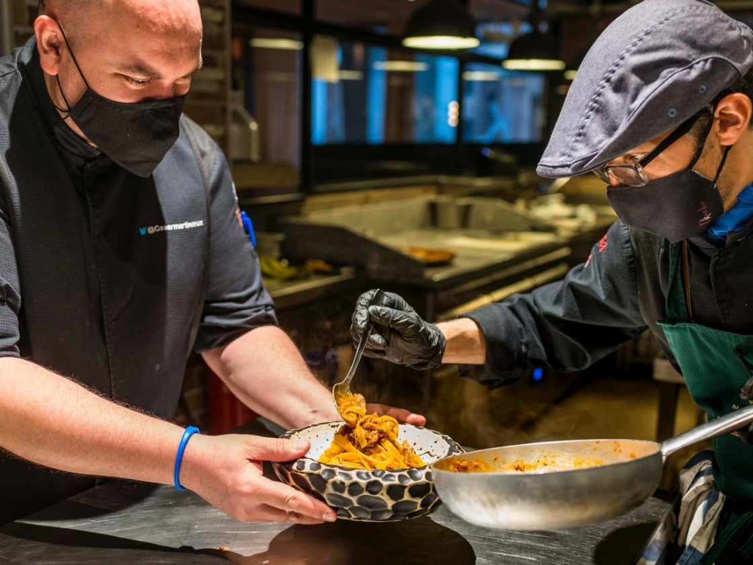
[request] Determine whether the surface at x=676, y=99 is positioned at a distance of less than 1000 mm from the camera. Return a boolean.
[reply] False
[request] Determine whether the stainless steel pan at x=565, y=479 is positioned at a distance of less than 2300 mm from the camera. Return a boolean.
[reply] True
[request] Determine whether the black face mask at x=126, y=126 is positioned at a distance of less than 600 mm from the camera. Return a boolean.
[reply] False
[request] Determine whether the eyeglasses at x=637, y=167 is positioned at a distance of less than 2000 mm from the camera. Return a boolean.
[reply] True
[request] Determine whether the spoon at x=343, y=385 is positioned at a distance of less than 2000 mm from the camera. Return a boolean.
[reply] True
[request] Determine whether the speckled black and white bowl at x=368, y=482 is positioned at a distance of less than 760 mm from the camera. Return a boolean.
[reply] False
